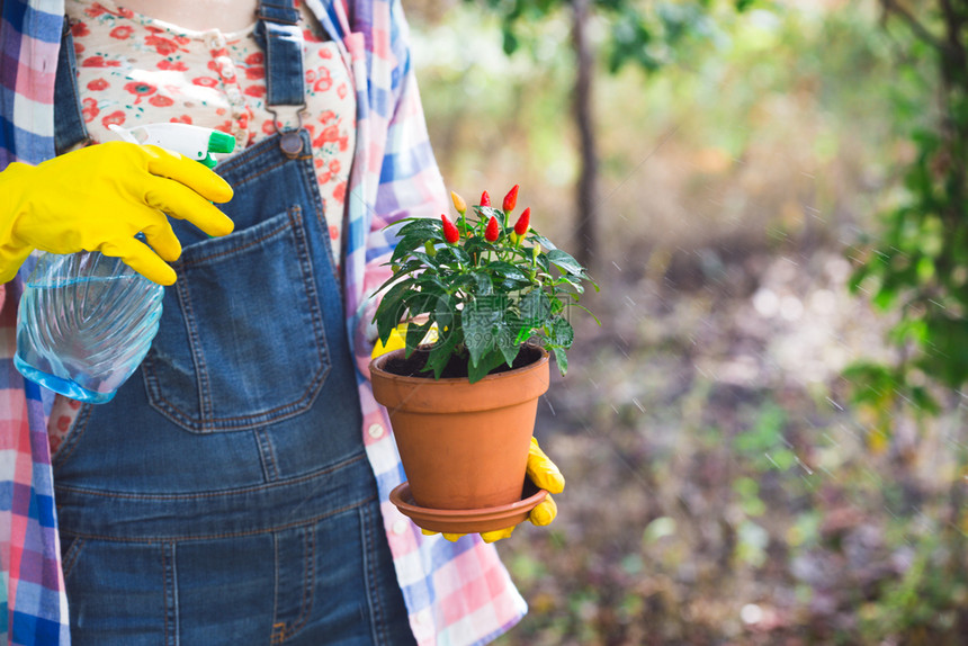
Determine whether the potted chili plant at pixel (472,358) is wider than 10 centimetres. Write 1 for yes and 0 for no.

1

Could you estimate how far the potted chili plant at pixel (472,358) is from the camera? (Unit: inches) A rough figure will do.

About 32 inches

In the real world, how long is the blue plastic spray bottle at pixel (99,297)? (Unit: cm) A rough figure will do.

About 23 centimetres

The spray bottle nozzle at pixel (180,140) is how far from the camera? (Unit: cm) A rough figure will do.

About 85 centimetres

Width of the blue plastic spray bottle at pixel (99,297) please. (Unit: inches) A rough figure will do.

About 4 inches

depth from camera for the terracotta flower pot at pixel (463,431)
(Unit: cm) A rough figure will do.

About 86 centimetres

